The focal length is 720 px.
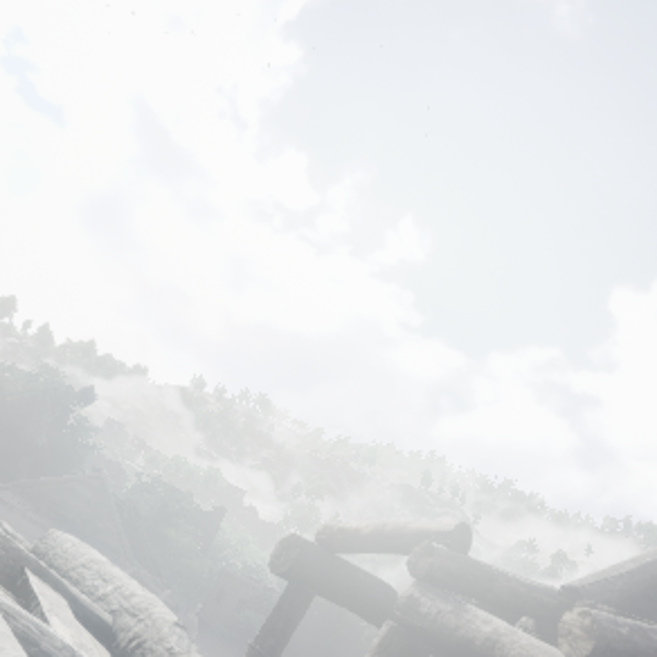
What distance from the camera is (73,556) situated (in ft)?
22.4

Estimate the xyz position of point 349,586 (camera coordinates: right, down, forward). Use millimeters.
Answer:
(281, 3483, 10903)

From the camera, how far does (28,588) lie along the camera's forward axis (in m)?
4.87

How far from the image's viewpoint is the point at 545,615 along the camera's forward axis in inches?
388

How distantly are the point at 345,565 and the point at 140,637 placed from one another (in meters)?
5.94

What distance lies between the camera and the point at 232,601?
1894 inches

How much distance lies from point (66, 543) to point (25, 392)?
167 feet

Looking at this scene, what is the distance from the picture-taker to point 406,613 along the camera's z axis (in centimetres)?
862

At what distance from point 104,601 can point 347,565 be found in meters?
5.56

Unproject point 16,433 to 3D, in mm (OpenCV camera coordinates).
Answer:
(-22619, 7001, 53651)

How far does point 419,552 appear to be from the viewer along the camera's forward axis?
8978 mm

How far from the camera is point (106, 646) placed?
216 inches

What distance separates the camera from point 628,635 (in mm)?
7183

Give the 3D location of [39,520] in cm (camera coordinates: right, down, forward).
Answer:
(-1548, 977, 4036)

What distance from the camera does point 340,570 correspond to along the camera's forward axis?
1082cm

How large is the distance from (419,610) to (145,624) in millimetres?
3918
